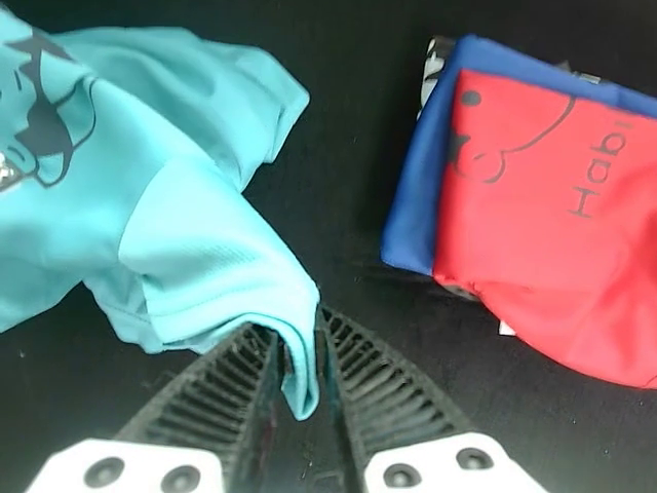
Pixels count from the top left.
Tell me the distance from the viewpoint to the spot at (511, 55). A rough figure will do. 10 in.
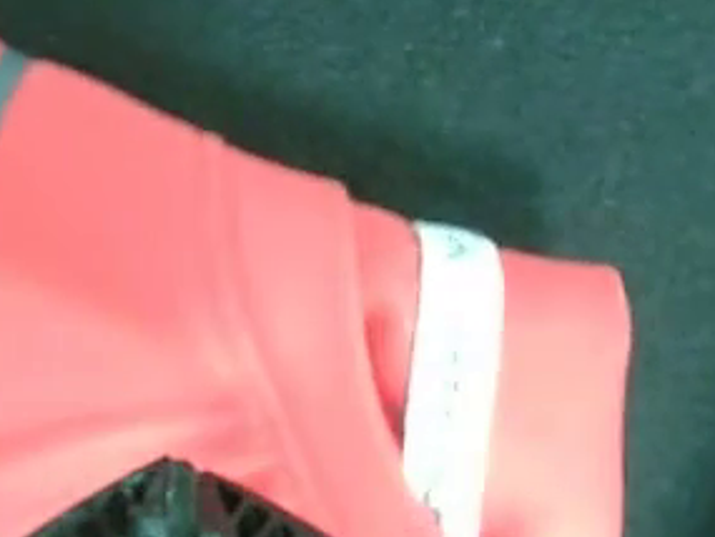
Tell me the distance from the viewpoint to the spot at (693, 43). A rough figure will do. 7 in.
